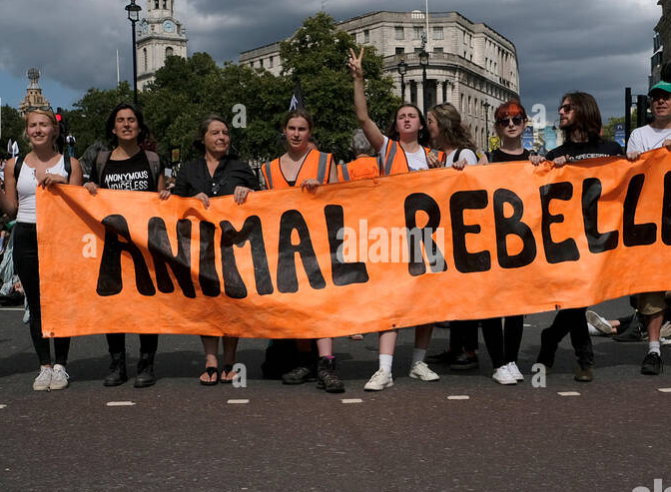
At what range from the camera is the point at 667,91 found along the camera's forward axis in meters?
7.91

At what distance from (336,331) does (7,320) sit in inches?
268

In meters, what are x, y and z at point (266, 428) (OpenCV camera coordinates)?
(-0.41, 1.09, 5.87)

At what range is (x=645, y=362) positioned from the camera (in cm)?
767

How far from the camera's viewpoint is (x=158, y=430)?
19.3 feet

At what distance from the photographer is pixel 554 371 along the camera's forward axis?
7934 millimetres

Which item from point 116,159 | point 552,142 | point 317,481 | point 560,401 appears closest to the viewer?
point 317,481

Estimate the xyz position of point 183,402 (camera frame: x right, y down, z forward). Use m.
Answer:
(-1.04, 1.08, 6.77)

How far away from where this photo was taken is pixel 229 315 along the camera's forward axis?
756 centimetres

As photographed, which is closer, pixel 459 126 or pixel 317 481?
pixel 317 481

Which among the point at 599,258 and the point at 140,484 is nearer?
the point at 140,484

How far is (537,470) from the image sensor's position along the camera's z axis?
4.76 m

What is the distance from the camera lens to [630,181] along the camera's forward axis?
760cm

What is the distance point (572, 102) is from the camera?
7.73m

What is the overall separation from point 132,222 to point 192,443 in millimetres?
2634

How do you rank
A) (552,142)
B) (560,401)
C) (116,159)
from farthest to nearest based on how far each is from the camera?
(552,142), (116,159), (560,401)

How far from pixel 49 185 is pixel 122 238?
664 mm

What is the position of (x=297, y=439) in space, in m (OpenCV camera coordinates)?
(-0.22, 1.10, 5.56)

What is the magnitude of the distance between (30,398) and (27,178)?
5.75ft

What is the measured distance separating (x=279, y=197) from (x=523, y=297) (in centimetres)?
203

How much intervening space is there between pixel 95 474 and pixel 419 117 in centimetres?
440

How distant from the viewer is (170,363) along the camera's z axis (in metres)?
8.77

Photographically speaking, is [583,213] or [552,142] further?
[552,142]
